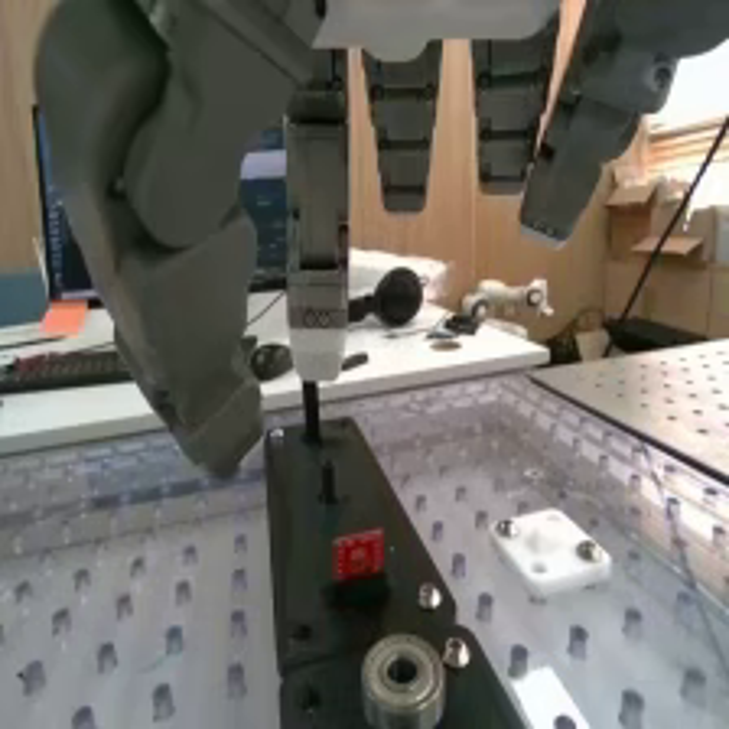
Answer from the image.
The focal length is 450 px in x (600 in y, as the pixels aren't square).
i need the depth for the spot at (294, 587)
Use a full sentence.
The spot at (294, 587) lies at roughly 185 mm from the camera.
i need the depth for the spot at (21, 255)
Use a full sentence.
The spot at (21, 255) lies at roughly 2321 mm from the camera.
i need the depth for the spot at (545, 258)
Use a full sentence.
The spot at (545, 258) lies at roughly 2961 mm from the camera.
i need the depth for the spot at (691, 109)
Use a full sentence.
The spot at (691, 109) lies at roughly 2720 mm from the camera.
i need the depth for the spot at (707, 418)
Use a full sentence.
The spot at (707, 418) lies at roughly 328 mm from the camera.
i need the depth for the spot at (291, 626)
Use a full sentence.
The spot at (291, 626) lies at roughly 167 mm from the camera.
